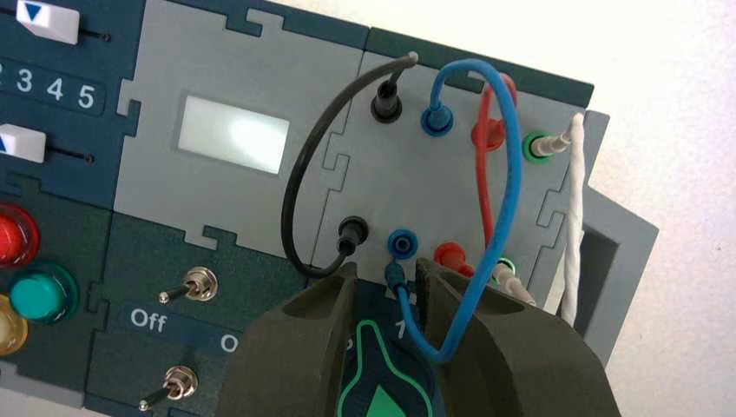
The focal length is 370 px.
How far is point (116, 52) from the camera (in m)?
0.16
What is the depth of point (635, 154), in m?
0.24
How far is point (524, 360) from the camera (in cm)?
7.1
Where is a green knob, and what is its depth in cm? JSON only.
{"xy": [377, 382], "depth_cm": 15.6}
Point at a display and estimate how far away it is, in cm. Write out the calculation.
Location: (233, 132)
Endpoints: (181, 121), (284, 148)
Span in the image = sqrt((284 - 181)^2 + (148 - 121)^2) = 106 px
Actual span ≈ 4.9 cm
Depth = focal length * actual span / span in the image = 370 * 4.9 / 106 = 17.1 cm
